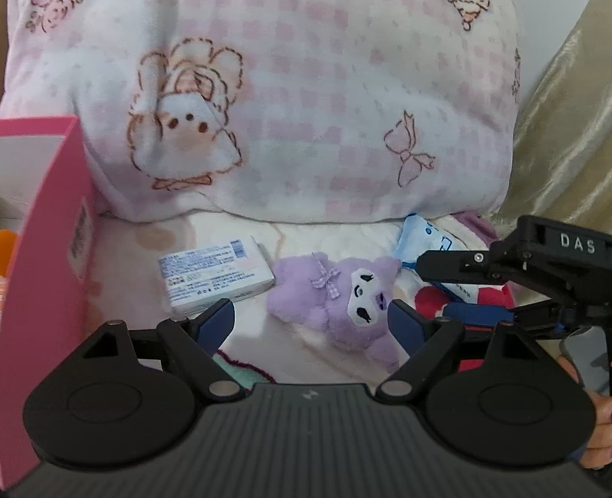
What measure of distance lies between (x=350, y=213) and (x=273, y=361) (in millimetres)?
164

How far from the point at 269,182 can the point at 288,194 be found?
22 millimetres

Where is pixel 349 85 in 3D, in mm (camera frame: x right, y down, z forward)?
(38, -143, 228)

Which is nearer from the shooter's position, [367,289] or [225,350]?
[225,350]

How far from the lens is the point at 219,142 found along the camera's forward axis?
0.206 meters

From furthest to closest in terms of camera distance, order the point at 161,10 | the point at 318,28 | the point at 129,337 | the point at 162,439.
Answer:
the point at 318,28 → the point at 161,10 → the point at 129,337 → the point at 162,439

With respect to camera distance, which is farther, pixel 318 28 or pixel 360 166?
pixel 360 166

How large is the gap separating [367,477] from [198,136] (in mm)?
222

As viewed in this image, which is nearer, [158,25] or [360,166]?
[158,25]

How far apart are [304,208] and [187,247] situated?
111 mm

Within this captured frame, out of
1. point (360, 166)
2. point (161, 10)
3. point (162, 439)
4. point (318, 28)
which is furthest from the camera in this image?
point (360, 166)

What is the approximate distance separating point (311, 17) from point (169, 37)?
0.390 ft

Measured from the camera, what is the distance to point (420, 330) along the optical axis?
0.106m

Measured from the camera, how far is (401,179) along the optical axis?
0.934 feet

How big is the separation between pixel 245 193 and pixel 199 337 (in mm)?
161

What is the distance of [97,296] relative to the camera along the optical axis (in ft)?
0.582

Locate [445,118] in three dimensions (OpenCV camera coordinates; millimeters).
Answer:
(151, -140, 270)

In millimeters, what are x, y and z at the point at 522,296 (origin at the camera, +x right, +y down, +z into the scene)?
(503, 117, 541)

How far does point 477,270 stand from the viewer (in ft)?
0.435

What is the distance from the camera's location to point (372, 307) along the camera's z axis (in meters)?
0.213

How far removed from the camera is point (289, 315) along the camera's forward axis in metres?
0.207

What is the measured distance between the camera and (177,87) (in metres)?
0.178

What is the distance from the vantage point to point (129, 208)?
0.681ft
